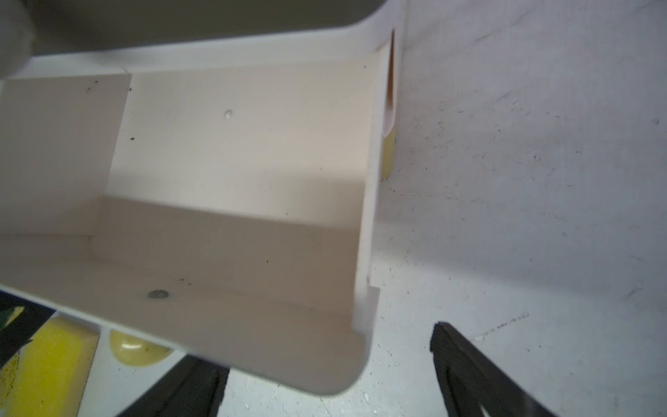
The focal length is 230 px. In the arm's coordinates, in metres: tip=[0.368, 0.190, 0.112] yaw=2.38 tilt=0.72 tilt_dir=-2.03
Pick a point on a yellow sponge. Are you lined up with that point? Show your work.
Yellow sponge: pixel (56, 358)
Spot straight below the gripper: (361, 299)
Offset right in the picture ≈ -0.298 m
Offset up in the picture ≈ -0.063 m
Picture right, in the arm's axes = (cos(yaw), sin(yaw)) = (cos(2.38), sin(2.38)) = (-0.724, 0.690)
Picture up, in the arm's axes = (-sin(yaw), cos(yaw)) = (-0.690, -0.724)
Move = offset right × picture right + offset up × picture up = -0.298 × (-0.724, 0.690) + (-0.063) × (-0.690, -0.724) = (0.259, -0.160) m
Target = tip + move = (0.368, 0.190) + (0.259, -0.160) = (0.627, 0.030) m
Distance to move = √(0.259² + (-0.160)²) = 0.304 m
Lined up (within 0.02 m)? 0.304 ≥ 0.02, so no
